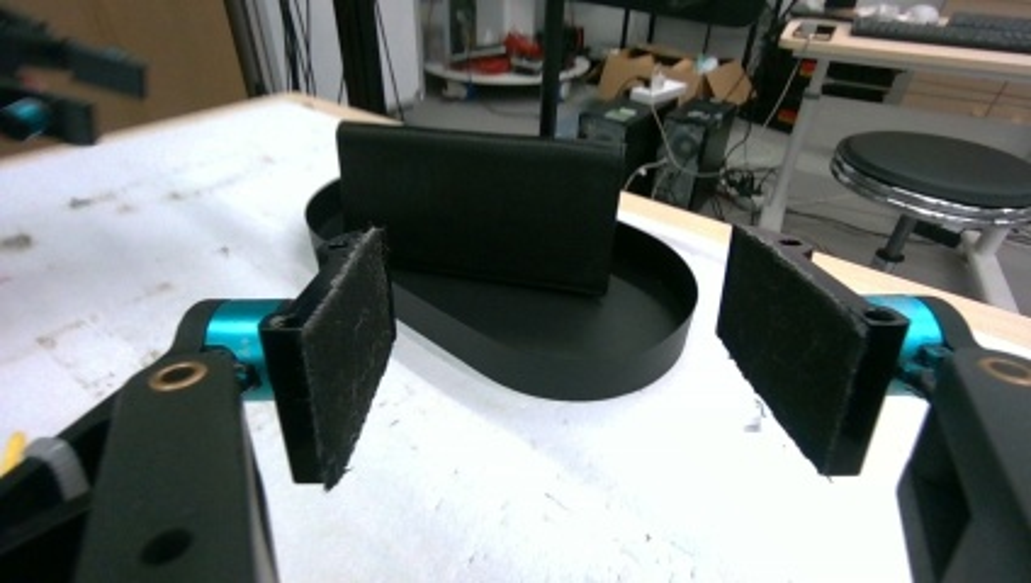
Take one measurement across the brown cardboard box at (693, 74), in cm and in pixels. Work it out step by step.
Actual span ~ 66.1 cm
Opposite edges: (604, 71), (745, 76)
Apparent span = sqrt((745 - 604)**2 + (76 - 71)**2) = 141 px
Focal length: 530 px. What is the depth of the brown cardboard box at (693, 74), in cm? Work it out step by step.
Depth = focal length * actual span / apparent span = 530 * 66.1 / 141 = 248.5 cm
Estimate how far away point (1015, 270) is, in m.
1.598
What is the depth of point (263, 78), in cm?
188.7
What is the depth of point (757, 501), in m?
0.233
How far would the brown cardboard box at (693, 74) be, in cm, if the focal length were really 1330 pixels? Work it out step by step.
Depth = focal length * actual span / apparent span = 1330 * 66.1 / 141 = 623.5 cm
